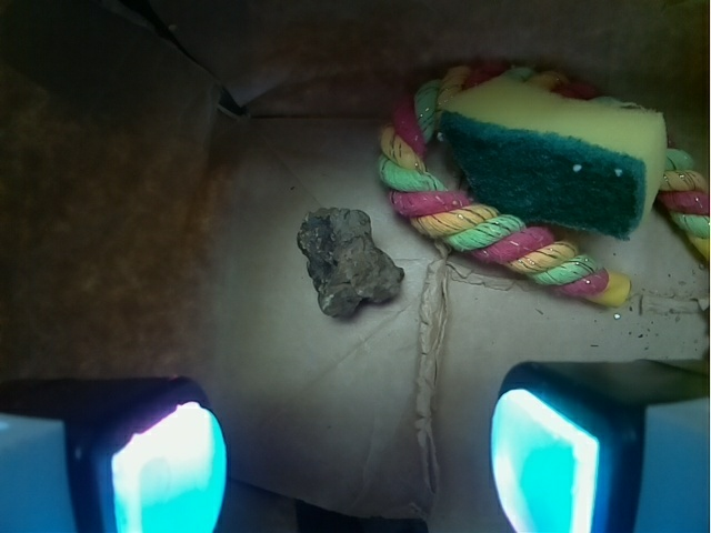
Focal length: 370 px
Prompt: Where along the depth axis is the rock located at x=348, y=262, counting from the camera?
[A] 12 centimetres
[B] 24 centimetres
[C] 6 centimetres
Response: [A]

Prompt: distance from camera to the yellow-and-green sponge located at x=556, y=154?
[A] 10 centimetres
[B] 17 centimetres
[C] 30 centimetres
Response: [A]

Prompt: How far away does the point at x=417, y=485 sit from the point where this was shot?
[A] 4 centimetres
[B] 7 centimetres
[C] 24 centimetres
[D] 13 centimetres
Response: [D]

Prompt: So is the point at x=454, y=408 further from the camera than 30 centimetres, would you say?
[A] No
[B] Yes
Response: [A]

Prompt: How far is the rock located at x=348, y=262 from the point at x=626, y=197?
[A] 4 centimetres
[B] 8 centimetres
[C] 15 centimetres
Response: [B]

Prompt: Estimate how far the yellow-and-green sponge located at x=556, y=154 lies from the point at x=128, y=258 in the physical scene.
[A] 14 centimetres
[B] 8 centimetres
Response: [A]

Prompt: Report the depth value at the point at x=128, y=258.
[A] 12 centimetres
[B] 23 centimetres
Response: [A]

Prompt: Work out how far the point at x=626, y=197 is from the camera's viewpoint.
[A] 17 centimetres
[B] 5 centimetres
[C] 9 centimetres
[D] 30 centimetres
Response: [C]

